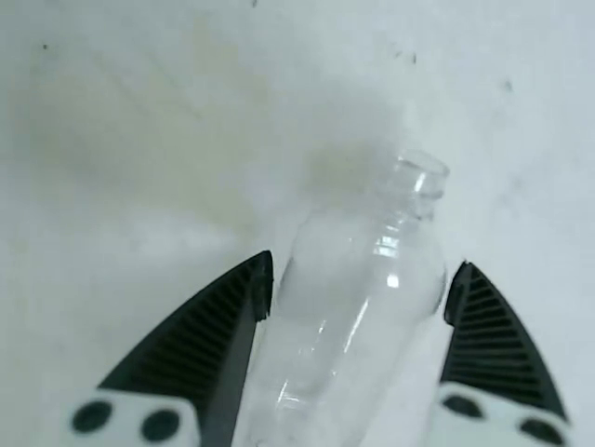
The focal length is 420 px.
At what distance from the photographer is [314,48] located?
125mm

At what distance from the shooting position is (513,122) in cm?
13.5

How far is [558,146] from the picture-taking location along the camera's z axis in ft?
0.450

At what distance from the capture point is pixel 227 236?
0.151 m

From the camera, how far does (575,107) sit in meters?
0.132

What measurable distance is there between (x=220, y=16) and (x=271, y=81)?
2.3 cm

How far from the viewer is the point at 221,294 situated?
0.369ft

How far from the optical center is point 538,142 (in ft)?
0.449

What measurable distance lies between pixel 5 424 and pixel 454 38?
0.231 m

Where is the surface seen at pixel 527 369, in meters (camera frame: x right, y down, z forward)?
(0.045, 0.030, 0.086)

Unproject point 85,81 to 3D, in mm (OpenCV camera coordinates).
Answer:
(-68, -44, 130)

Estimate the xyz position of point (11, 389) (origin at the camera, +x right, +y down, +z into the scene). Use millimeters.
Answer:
(-123, 69, 174)

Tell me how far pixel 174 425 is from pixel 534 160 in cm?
13.2

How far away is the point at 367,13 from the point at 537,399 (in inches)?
4.15

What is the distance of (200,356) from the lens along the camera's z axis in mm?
94

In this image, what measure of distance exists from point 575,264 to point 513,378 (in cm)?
9.4

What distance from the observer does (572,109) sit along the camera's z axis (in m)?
0.132
